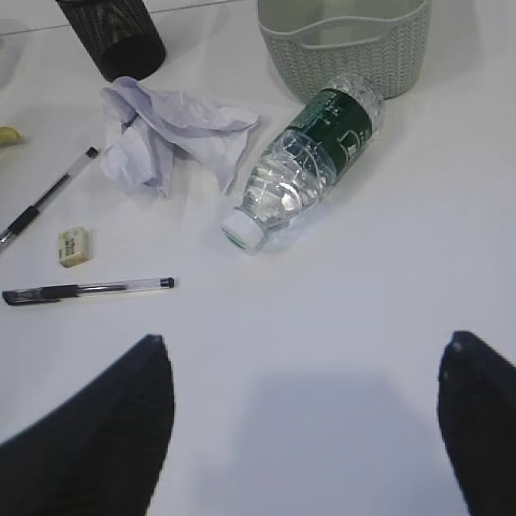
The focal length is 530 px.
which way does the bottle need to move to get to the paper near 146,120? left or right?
Left.

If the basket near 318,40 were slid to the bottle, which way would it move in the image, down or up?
Down.

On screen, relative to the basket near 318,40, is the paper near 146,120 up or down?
Down.

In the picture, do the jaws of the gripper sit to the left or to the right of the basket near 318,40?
Left.

